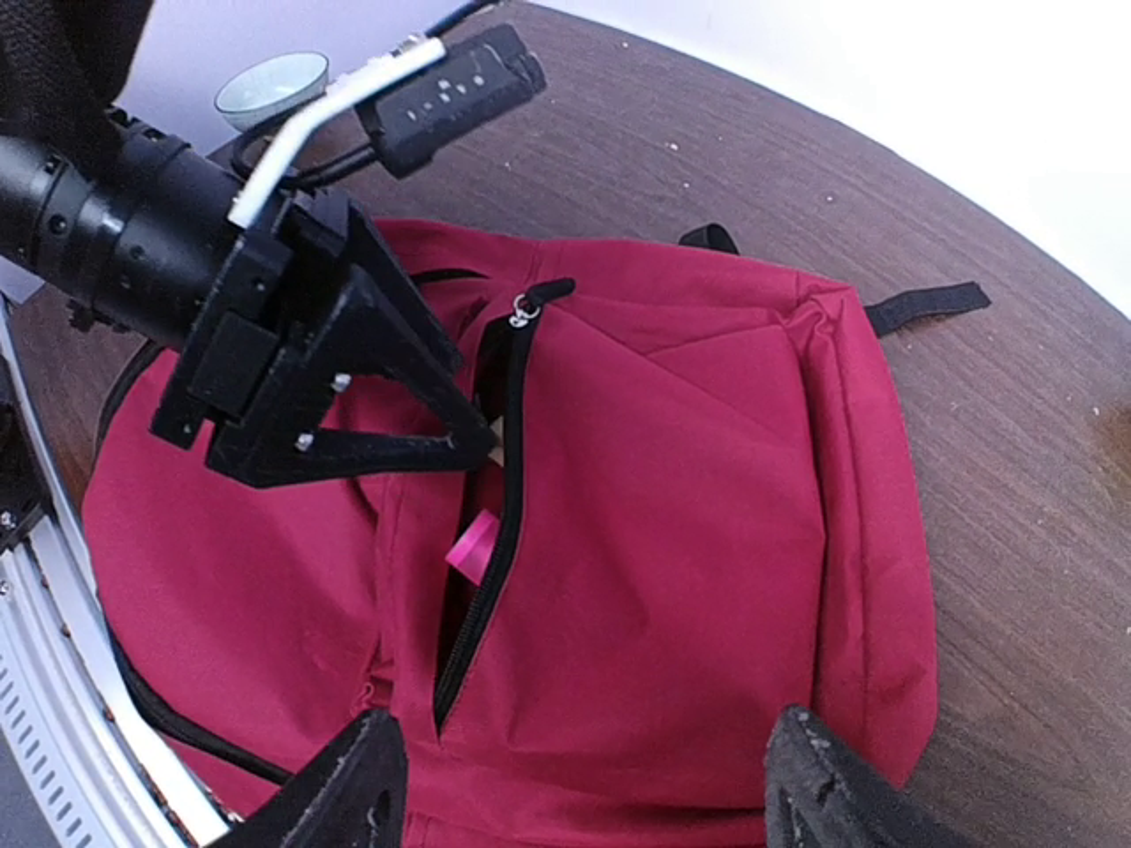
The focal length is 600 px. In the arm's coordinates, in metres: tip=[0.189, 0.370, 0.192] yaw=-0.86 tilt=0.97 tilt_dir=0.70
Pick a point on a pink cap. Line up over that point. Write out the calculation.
Pink cap: pixel (469, 557)
Going straight down, the gripper lands at: (583, 749)
Offset right in the image ≈ -0.042 m
Offset up in the image ≈ 0.072 m
Image right, in the arm's axes = (cos(yaw), sin(yaw)) = (cos(-0.86), sin(-0.86)) = (0.652, -0.758)
Image up, in the arm's axes = (-sin(yaw), cos(yaw)) = (0.758, 0.652)
Move = offset right × image right + offset up × image up = -0.042 × (0.652, -0.758) + 0.072 × (0.758, 0.652) = (0.027, 0.079) m
Target = tip + move = (0.189, 0.370) + (0.027, 0.079) = (0.216, 0.449) m
Distance to move = √(0.027² + 0.079²) = 0.083 m
Lined up already (within 0.02 m)? 0.083 ≥ 0.02, so no
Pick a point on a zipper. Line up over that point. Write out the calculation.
Zipper: pixel (523, 318)
Going straight down, the gripper lands at: (583, 749)
Offset right in the image ≈ -0.024 m
Offset up in the image ≈ 0.185 m
Image right, in the arm's axes = (cos(yaw), sin(yaw)) = (cos(-0.86), sin(-0.86)) = (0.652, -0.758)
Image up, in the arm's axes = (-sin(yaw), cos(yaw)) = (0.758, 0.652)
Move = offset right × image right + offset up × image up = -0.024 × (0.652, -0.758) + 0.185 × (0.758, 0.652) = (0.125, 0.139) m
Target = tip + move = (0.189, 0.370) + (0.125, 0.139) = (0.314, 0.509) m
Distance to move = √(0.125² + 0.139²) = 0.187 m
Lined up already (within 0.02 m)? 0.187 ≥ 0.02, so no
